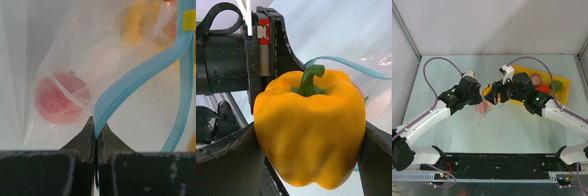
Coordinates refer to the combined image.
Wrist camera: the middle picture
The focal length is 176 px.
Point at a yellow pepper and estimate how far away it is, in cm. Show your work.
Pixel: (308, 106)
Endpoints: (254, 121), (365, 131)
Size in the image = √((365 − 254)² + (131 − 121)²) = 111 px
True size ≈ 6.8 cm
Depth = focal length × true size ÷ size in the image = 176 × 6.8 ÷ 111 = 10.8 cm
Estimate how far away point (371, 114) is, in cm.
36.3
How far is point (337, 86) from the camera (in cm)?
11.1
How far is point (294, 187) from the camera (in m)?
0.393
